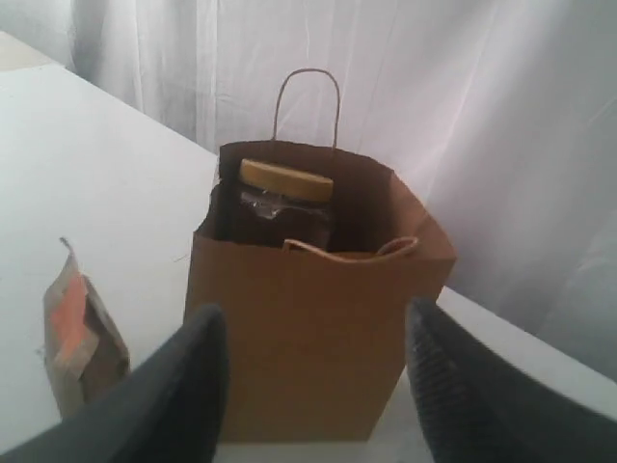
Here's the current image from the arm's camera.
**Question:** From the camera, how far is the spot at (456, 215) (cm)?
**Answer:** 78.2 cm

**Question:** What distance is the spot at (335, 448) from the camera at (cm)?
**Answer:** 51.4 cm

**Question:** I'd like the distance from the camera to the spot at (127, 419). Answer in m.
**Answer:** 0.071 m

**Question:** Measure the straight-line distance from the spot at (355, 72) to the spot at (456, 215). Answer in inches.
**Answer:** 11.7 in

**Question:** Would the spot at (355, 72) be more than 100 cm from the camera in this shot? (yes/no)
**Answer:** no

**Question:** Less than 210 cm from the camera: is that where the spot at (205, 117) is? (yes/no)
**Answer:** yes

